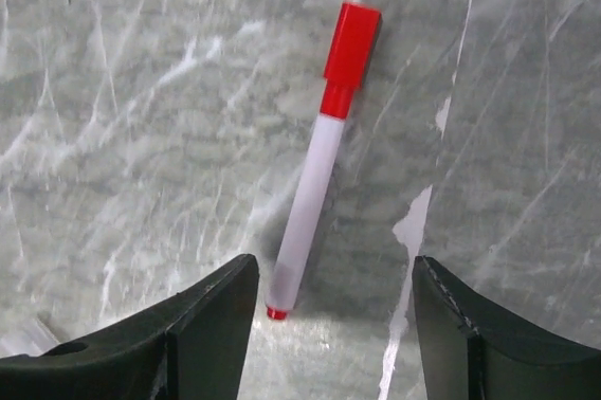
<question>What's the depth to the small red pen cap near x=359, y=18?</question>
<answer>Maybe 5.4 inches.</answer>
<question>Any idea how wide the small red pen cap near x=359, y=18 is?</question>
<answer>0.5 inches or so.</answer>
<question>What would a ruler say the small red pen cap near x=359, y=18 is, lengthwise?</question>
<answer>Somewhere around 1.3 inches.</answer>
